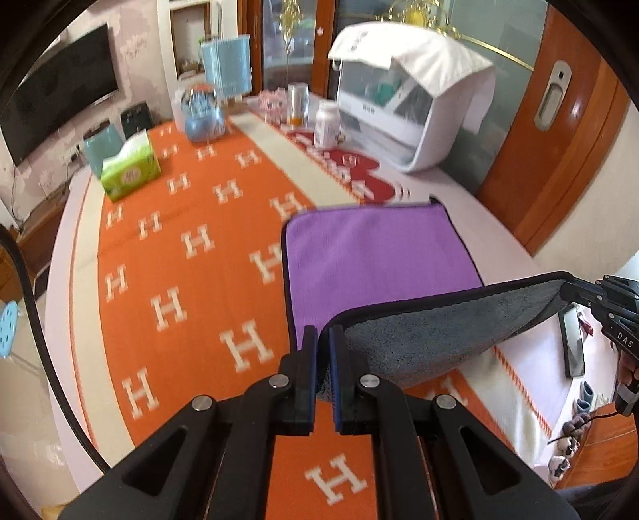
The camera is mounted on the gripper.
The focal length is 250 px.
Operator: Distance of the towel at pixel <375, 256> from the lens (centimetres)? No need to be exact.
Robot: 32
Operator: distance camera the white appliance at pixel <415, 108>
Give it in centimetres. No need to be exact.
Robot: 34
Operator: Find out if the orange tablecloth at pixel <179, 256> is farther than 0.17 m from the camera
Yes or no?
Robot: yes
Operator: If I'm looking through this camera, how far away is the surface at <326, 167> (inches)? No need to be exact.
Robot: 17
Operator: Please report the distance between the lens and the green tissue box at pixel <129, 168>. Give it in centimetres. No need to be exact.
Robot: 36
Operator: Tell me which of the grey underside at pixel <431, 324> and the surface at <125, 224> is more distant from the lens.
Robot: surface at <125, 224>
